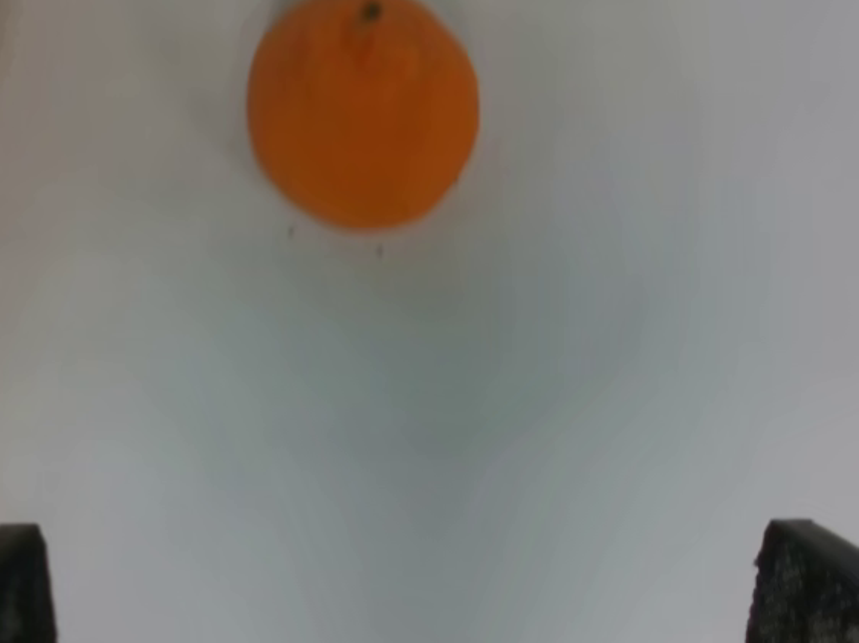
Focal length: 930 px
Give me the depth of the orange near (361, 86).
approx. 304 mm
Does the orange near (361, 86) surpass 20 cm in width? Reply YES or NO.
NO
